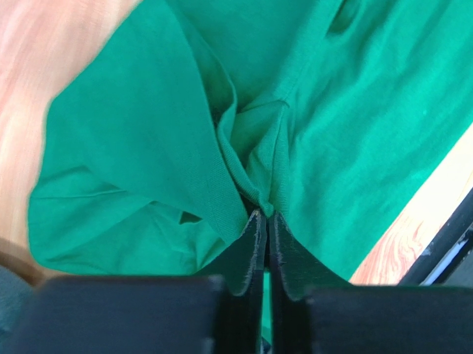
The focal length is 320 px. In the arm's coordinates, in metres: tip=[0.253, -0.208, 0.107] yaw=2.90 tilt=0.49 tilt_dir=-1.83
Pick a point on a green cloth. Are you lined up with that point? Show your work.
Green cloth: at (365, 110)
Going straight down, the gripper lands at: (268, 177)
Offset right in the picture: about 0.066 m
Offset up in the picture: about 0.036 m
Picture right, in the arm's axes = (cos(yaw), sin(yaw)) = (cos(2.90), sin(2.90)) = (-0.971, 0.239)
Picture up, in the arm's axes = (-sin(yaw), cos(yaw)) = (-0.239, -0.971)
Move = offset right * picture right + offset up * picture up = 0.066 * (-0.971, 0.239) + 0.036 * (-0.239, -0.971) = (-0.073, -0.019) m
Target = tip + move = (0.253, -0.208) + (-0.073, -0.019) = (0.180, -0.227) m
Length of the move = sqrt((-0.073)^2 + (-0.019)^2) = 0.075 m
Lined up (within 0.02 m)? 0.075 >= 0.02, so no
